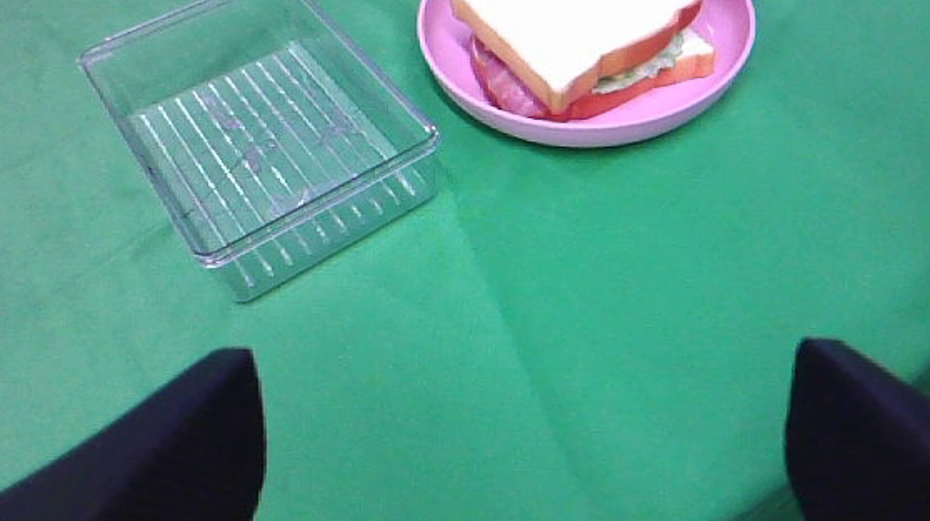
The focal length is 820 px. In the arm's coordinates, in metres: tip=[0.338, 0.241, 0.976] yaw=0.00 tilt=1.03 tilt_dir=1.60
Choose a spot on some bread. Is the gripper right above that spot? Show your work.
Bread: at (585, 5)
Going straight down, the gripper lands: below the image
Error right in the image ≈ 0.035 m
Error up in the image ≈ 0.336 m
Image right, in the arm's axes = (cos(yaw), sin(yaw)) = (cos(0.00), sin(0.00)) = (1.000, 0.000)
Image up, in the arm's axes = (-sin(yaw), cos(yaw)) = (0.000, 1.000)
Move = error right × image right + error up × image up = 0.035 × (1.000, 0.000) + 0.336 × (0.000, 1.000) = (0.035, 0.336) m
Goal = tip + move = (0.338, 0.241) + (0.035, 0.336) = (0.373, 0.577) m
Length of the move = √(0.035² + 0.336²) = 0.338 m
Lined up (within 0.02 m)? 0.338 ≥ 0.02, so no
